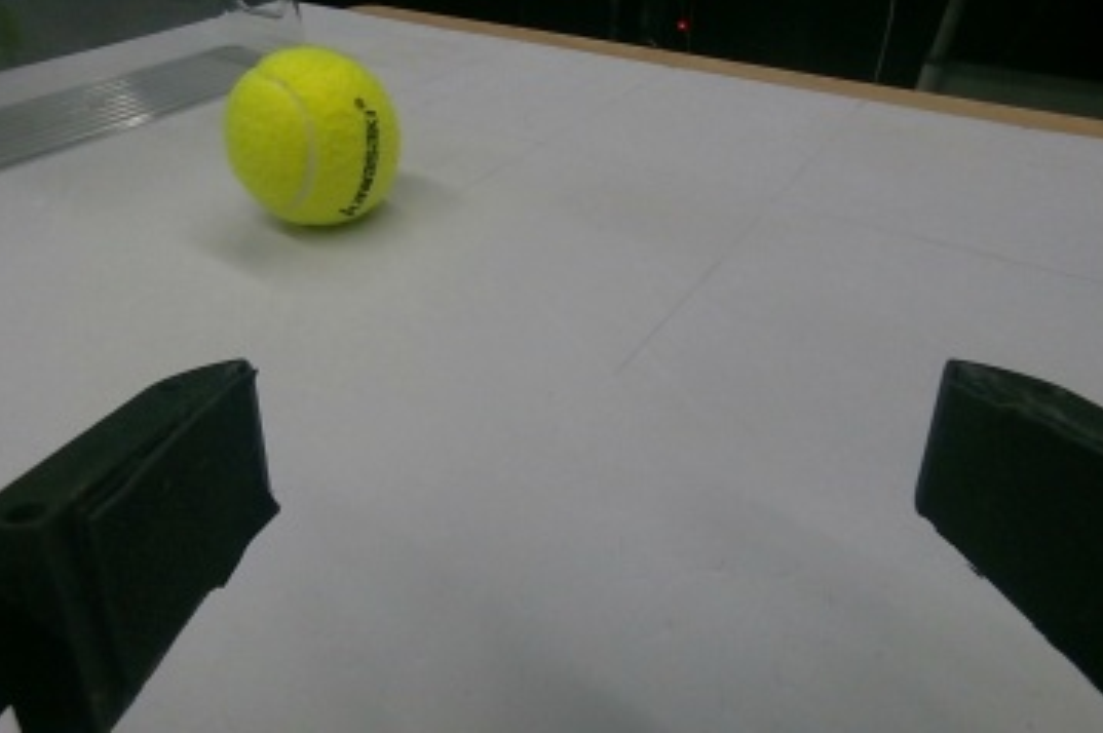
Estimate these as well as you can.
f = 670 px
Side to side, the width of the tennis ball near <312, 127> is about 6 cm.
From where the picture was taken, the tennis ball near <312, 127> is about 23 cm away.
